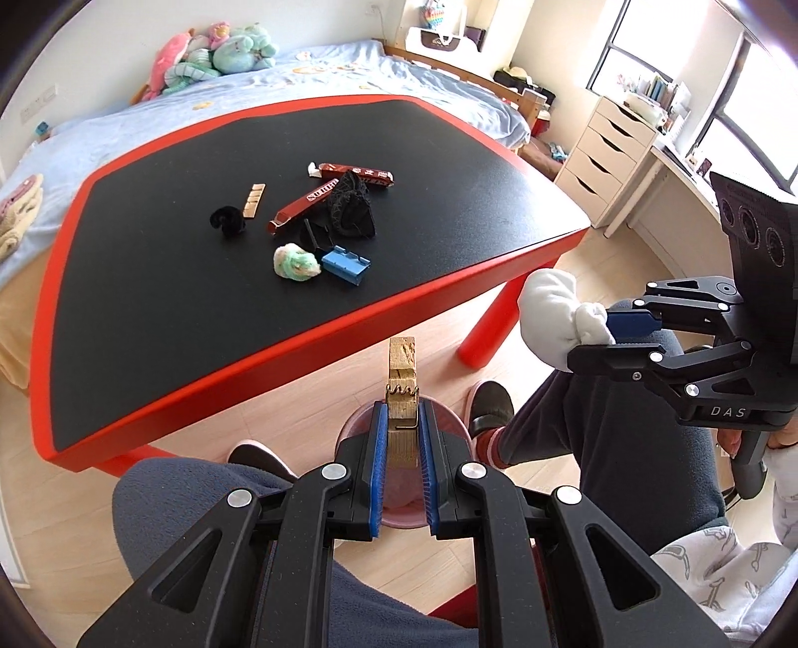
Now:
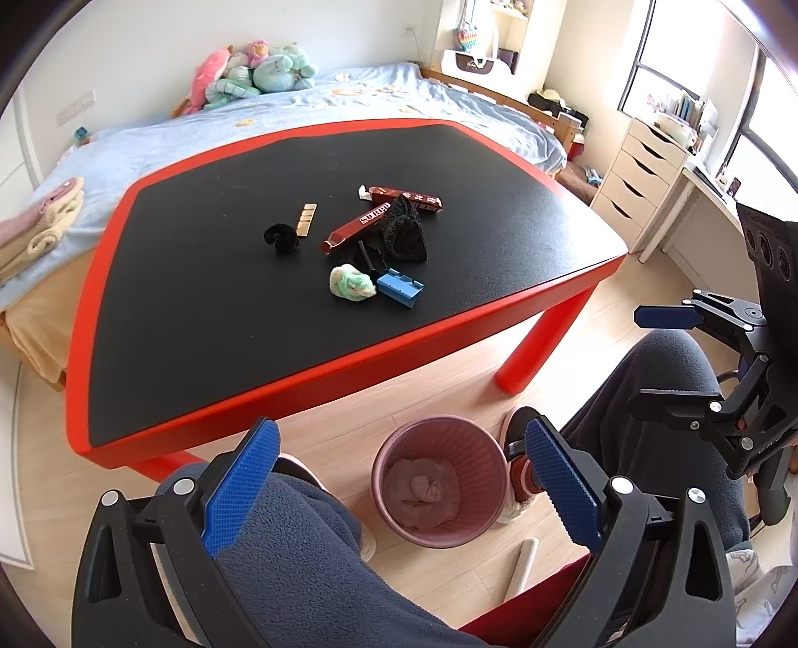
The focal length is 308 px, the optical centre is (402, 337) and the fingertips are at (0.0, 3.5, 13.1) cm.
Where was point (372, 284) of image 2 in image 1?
[316, 263]
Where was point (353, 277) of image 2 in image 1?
[297, 257]
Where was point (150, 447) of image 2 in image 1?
[110, 445]
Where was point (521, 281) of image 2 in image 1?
[476, 255]
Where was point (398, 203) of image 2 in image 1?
[346, 178]
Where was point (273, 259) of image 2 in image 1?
[220, 243]
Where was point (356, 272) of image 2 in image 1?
[301, 251]
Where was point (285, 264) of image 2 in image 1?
[232, 247]
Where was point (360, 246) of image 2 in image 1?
[305, 225]
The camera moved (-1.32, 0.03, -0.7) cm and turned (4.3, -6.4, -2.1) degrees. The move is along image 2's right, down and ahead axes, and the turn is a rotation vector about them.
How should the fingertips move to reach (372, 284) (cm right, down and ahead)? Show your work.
Match in image 1: (316, 263)
Lens distortion: too large to triangulate
Depth by eye ≈ 23.4 cm
Right of the camera = (x - centre x) × depth / focal length = (372 - 402) × 23.4 / 308 = -2.3 cm
Down from the camera = (y - centre y) × depth / focal length = (284 - 337) × 23.4 / 308 = -4.0 cm
From the fingertips = (right, down, depth) - fingertips = (-2.3, -4.0, 23.4) - (0.0, 3.5, 13.1) = (-2.3, -7.5, 10.3) cm
If I closed now, would that point be between the fingertips? no
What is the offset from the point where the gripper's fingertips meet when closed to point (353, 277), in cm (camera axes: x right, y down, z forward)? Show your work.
Match in image 1: (297, 257)
Lens distortion: too large to triangulate
Depth by eye ≈ 23.0 cm
Right of the camera ≈ -3.8 cm
Down from the camera ≈ -4.6 cm
From the fingertips = (right, down, depth) - fingertips = (-3.8, -4.6, 23.0) - (0.0, 3.5, 13.1) = (-3.8, -8.1, 9.9) cm
If I closed now, would that point be between the fingertips? no
